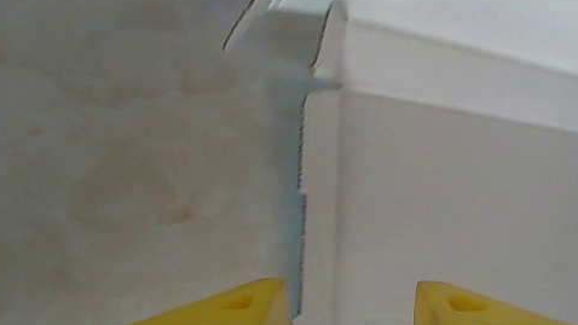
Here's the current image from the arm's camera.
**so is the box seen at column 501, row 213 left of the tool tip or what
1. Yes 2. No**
2.

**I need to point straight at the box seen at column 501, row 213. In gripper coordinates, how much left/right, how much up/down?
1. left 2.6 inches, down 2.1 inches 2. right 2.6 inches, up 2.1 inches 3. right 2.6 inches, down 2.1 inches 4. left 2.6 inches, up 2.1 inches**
3.

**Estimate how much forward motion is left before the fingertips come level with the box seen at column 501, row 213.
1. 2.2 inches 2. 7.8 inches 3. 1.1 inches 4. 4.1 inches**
4.

